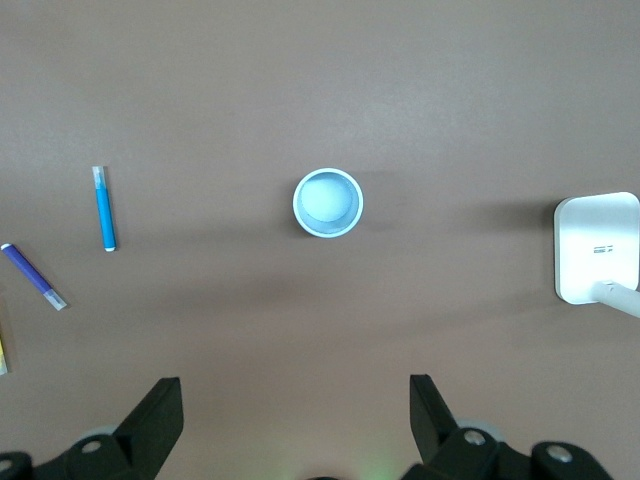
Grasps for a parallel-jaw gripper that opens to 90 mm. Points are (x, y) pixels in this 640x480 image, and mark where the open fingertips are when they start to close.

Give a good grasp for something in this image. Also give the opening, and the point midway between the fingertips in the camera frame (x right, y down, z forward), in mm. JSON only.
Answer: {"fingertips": [[343, 165], [351, 231]], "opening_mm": 90, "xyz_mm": [34, -57, 526]}

